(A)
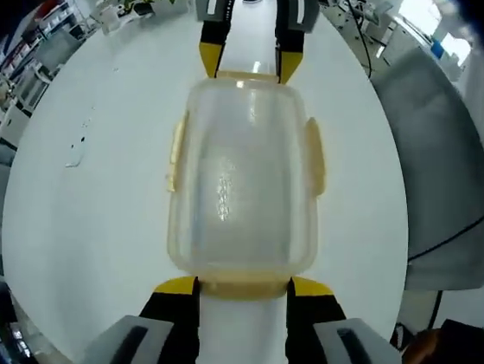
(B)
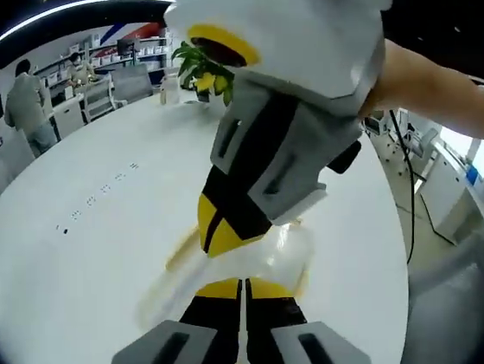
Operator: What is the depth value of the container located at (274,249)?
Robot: Measured from the camera, the container located at (274,249) is 24.3 centimeters away.
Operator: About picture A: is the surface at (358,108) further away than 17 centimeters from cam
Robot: Yes.
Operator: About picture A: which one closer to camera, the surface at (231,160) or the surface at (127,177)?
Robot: Out of the surface at (231,160) and the surface at (127,177), closest to the camera is the surface at (231,160).
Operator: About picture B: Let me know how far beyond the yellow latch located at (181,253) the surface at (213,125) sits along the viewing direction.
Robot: Along the optical axis, the surface at (213,125) is offset behind the yellow latch located at (181,253) by 34.2 centimeters.
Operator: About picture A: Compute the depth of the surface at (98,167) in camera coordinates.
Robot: In camera coordinates, the surface at (98,167) has a depth of 23.1 centimeters.
